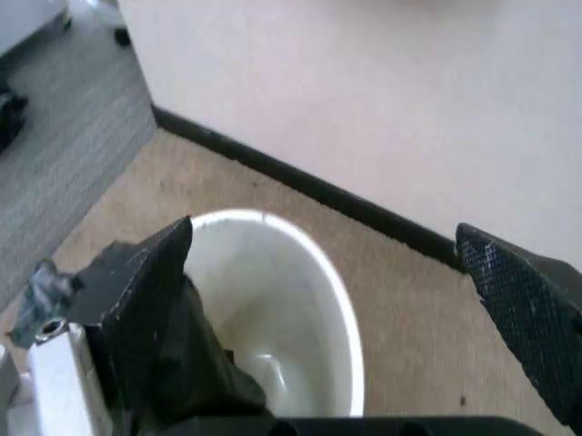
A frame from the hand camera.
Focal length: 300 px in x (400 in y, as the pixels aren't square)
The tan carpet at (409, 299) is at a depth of 55 cm.
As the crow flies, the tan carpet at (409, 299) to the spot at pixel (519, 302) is 50 cm.
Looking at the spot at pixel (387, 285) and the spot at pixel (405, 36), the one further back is the spot at pixel (387, 285).
